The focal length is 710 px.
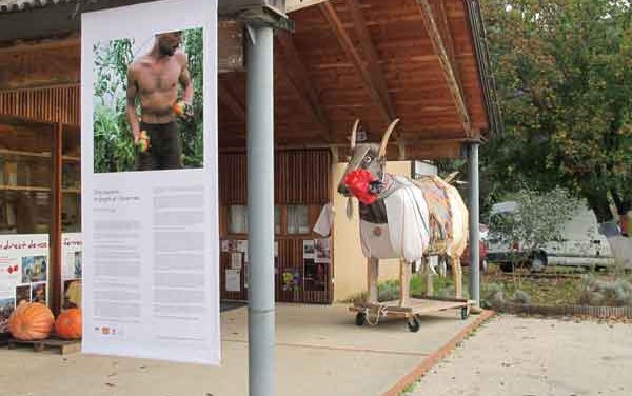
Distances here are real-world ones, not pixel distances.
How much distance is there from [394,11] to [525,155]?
11171mm

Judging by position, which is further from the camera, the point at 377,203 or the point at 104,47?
the point at 377,203

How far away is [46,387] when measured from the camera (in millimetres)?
6418

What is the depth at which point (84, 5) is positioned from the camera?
16.4ft

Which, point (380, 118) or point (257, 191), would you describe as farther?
point (380, 118)

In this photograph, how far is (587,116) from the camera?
17000 mm

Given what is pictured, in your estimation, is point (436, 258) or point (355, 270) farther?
point (355, 270)

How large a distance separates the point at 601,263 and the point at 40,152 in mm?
15488

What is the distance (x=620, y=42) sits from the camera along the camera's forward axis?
16766 millimetres

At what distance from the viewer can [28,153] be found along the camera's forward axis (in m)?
8.59

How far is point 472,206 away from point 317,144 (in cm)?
282

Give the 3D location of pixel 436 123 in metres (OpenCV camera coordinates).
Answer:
(1.91, -1.17, 11.24)

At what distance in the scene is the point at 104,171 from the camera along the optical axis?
190 inches

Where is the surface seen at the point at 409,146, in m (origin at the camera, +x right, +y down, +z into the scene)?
(1.53, -0.84, 11.70)

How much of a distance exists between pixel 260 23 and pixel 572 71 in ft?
47.6

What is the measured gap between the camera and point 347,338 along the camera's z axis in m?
9.13

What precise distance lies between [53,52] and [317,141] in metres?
6.39

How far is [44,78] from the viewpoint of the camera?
637 cm

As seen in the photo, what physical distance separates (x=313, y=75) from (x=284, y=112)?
111 cm

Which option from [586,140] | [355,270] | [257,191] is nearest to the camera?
[257,191]

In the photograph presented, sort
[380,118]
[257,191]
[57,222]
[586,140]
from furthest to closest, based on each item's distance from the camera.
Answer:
[586,140], [380,118], [57,222], [257,191]

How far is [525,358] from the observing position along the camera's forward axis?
26.9ft

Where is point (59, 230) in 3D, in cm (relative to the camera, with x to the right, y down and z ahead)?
(-318, 40, 883)
